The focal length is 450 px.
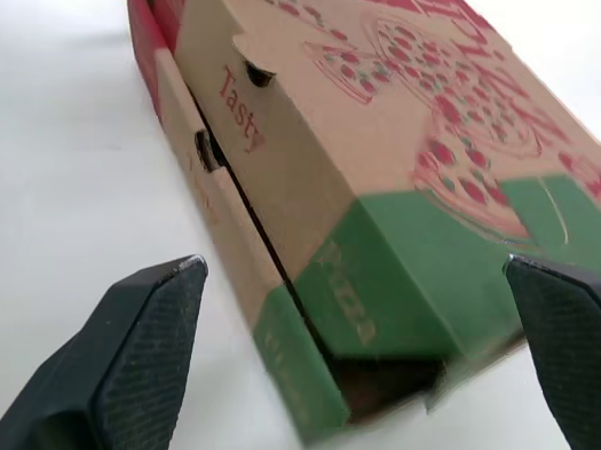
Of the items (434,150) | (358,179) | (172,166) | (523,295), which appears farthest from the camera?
(172,166)

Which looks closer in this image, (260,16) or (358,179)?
(358,179)

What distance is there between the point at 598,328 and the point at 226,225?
132 mm

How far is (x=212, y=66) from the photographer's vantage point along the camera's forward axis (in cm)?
17.6

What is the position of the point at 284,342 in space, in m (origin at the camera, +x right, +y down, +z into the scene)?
(-0.005, 0.040, 0.151)

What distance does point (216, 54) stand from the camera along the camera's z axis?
17.1cm

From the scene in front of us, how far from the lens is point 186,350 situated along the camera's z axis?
93mm

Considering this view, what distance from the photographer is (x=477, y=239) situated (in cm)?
13.7

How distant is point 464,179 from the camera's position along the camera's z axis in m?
0.16

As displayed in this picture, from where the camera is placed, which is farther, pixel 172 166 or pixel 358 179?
pixel 172 166

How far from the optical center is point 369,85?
171 millimetres

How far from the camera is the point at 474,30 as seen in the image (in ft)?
0.91

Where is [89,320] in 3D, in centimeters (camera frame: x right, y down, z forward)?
(-3.3, 1.5, 7.1)

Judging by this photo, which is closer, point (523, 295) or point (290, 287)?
point (523, 295)

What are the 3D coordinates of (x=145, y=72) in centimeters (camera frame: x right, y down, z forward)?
(-7.5, -7.4, 22.3)

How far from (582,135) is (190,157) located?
21.7cm

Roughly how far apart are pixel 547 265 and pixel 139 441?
0.262ft

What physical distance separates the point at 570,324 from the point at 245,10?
0.481 feet

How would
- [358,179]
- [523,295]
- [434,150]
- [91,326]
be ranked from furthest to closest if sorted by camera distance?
[434,150] → [358,179] → [523,295] → [91,326]

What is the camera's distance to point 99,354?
63 mm

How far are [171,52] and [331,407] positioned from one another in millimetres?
164

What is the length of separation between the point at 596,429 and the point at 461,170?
0.11 metres

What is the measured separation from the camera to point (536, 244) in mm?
154
